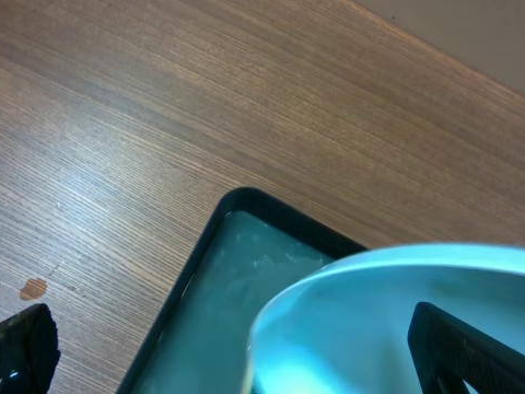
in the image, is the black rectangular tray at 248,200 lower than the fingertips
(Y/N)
N
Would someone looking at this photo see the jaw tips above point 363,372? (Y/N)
Y
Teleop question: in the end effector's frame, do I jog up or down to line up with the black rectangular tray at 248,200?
down
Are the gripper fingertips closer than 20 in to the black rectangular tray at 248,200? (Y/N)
Y
